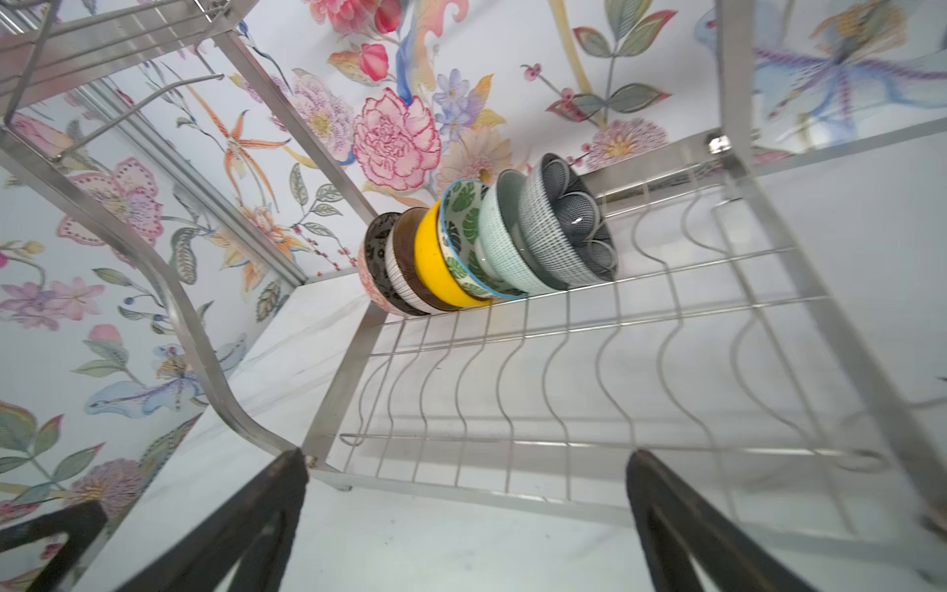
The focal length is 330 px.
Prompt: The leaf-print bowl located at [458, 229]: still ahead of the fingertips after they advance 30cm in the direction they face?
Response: No

